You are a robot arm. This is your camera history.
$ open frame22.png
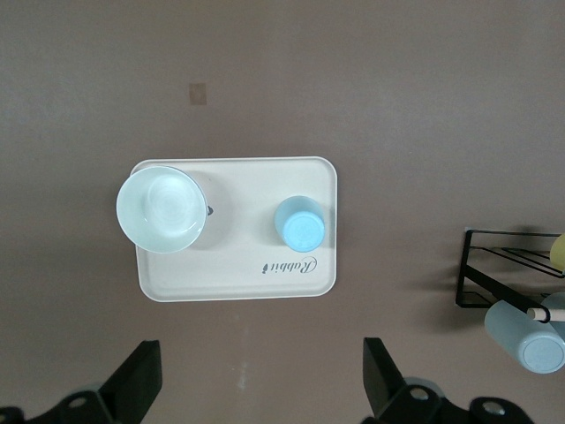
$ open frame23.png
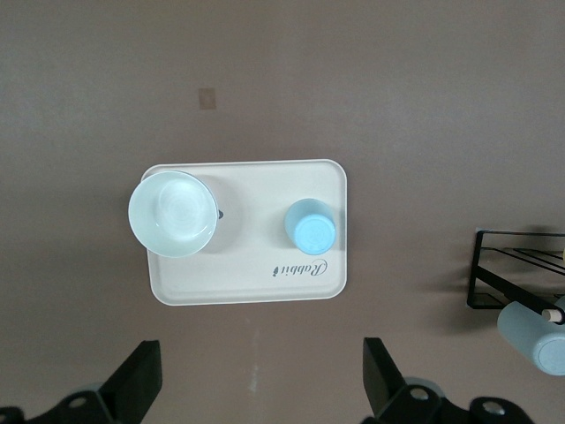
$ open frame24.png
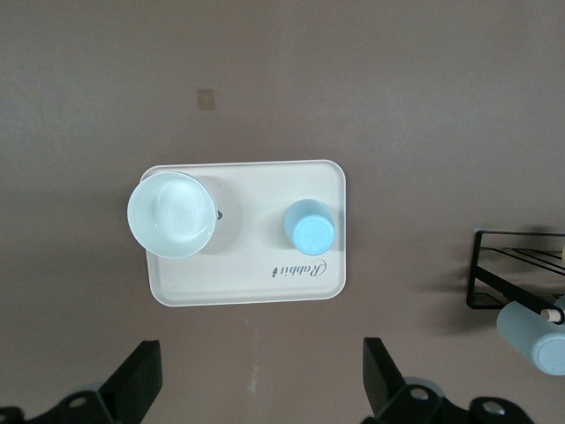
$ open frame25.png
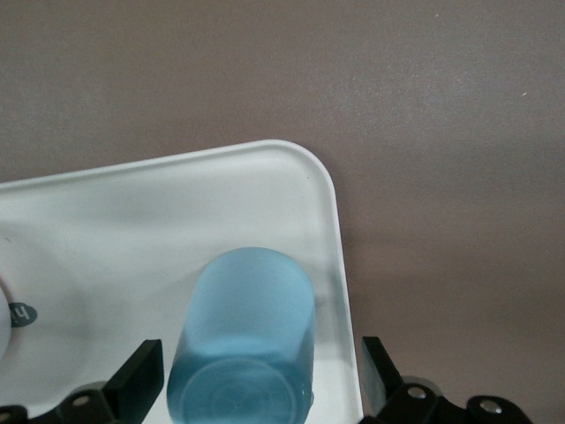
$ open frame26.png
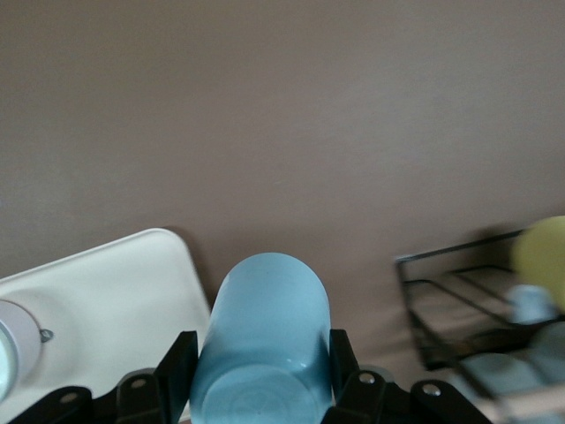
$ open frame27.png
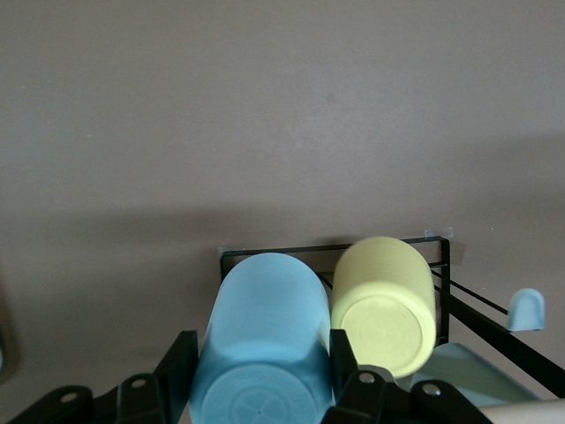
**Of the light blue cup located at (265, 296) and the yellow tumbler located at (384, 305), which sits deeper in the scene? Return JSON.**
{"value": "yellow tumbler"}

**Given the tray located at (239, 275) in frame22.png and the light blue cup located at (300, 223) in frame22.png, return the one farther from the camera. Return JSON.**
{"value": "tray"}

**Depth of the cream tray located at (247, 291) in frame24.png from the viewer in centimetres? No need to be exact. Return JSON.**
{"value_cm": 54}

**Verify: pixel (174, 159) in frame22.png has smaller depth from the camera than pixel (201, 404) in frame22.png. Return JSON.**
{"value": true}

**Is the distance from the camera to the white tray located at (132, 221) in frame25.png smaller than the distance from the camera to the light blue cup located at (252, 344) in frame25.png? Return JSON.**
{"value": false}

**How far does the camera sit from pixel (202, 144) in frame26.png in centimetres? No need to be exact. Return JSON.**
{"value_cm": 37}

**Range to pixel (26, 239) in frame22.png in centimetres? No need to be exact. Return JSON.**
{"value_cm": 51}

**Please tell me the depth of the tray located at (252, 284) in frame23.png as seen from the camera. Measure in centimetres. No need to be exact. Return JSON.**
{"value_cm": 54}

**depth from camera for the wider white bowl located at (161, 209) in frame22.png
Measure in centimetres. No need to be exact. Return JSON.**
{"value_cm": 50}

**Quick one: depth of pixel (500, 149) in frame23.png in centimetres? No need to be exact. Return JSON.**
{"value_cm": 52}

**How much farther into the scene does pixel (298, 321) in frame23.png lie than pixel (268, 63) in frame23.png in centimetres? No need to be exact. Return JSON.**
{"value_cm": 7}

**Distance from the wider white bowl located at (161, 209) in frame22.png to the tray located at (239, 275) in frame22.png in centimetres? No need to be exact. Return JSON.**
{"value_cm": 16}

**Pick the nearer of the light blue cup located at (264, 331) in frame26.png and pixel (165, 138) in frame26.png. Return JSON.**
{"value": "light blue cup located at (264, 331) in frame26.png"}

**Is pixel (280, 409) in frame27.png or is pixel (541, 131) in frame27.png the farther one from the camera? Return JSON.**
{"value": "pixel (541, 131) in frame27.png"}

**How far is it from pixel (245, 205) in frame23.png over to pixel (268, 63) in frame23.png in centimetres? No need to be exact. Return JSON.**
{"value_cm": 21}

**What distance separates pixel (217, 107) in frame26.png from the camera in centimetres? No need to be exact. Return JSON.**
{"value_cm": 37}

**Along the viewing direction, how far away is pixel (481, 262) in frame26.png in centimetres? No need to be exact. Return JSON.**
{"value_cm": 38}

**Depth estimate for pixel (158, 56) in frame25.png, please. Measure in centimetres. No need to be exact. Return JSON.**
{"value_cm": 18}

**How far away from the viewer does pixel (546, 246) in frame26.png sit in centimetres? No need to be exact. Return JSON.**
{"value_cm": 30}

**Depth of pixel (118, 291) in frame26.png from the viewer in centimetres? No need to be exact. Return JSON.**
{"value_cm": 39}

